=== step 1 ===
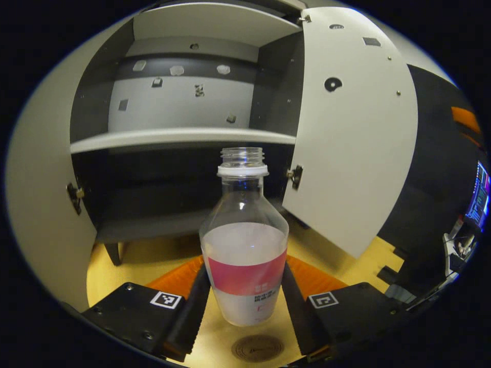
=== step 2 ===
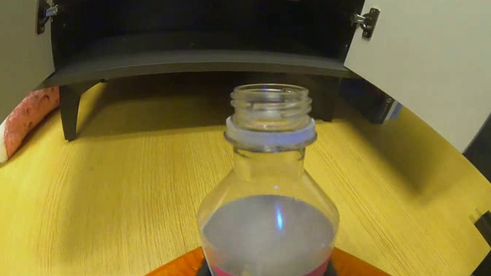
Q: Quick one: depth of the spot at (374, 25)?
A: approx. 255 mm
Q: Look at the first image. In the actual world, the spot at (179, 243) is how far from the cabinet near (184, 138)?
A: approx. 278 mm
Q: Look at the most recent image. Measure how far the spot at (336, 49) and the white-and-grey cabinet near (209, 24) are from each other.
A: approx. 270 mm
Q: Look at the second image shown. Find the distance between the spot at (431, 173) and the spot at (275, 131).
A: approx. 384 mm
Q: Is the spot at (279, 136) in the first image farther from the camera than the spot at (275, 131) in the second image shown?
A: yep
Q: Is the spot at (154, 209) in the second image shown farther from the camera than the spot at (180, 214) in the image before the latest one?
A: nope
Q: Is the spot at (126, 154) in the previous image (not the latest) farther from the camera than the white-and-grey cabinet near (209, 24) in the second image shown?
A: nope
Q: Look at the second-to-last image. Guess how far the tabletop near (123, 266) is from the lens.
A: approx. 240 mm
